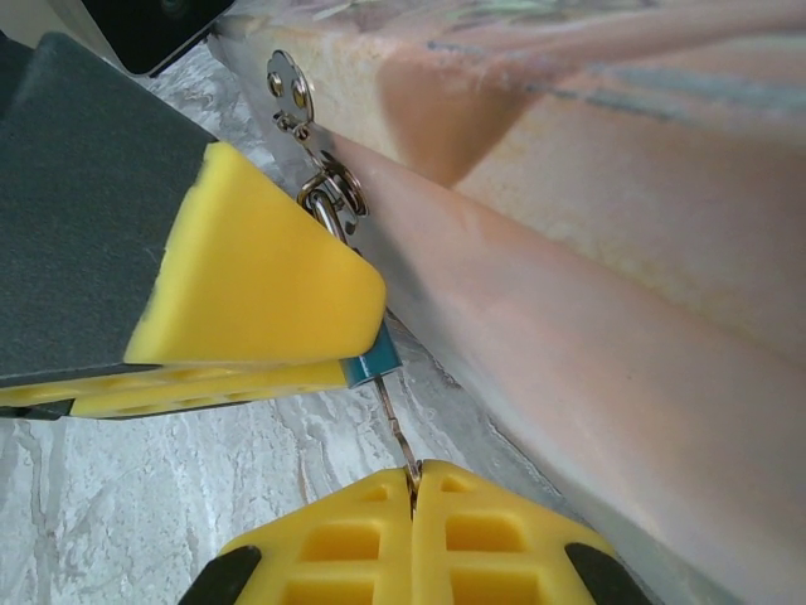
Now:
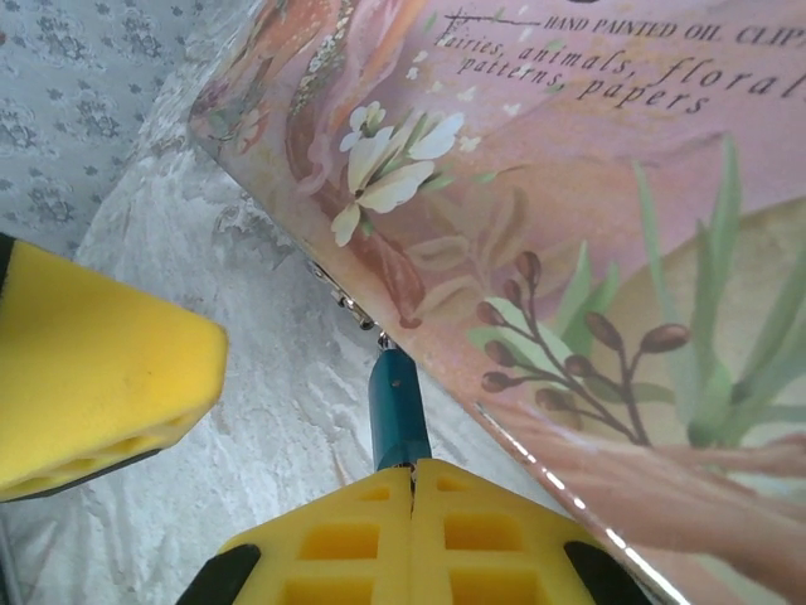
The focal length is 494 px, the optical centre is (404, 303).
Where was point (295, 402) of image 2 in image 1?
[271, 400]
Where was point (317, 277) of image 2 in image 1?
hidden
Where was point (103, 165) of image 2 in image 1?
hidden
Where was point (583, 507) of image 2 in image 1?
moved
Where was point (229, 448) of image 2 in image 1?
[192, 423]
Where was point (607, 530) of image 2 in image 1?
moved
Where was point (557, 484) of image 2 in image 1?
moved
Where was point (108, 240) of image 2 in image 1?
hidden
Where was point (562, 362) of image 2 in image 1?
moved
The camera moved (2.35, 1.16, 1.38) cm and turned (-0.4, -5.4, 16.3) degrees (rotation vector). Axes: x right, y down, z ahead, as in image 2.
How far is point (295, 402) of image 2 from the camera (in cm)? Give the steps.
In image 1: (271, 400)
Lens distortion: small
Corrected for the turn = (271, 400) rotated by (0.4, 5.4, -16.3) degrees = (351, 421)
Shift in x = 351 - 295 = 56 px
Pixels from centre = 351 - 404 = -53 px
Depth = (focal length · move right - pixels from centre · move ahead) / shift = (494 · 2.35 - (-53) · 1.38) / 56 = (1160.9 - (-73.14)) / 56 = 1234.04 / 56 = 22.0 cm
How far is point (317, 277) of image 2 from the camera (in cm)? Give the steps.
In image 1: hidden, so can't triangulate
Depth by eye ≈ 24.2 cm
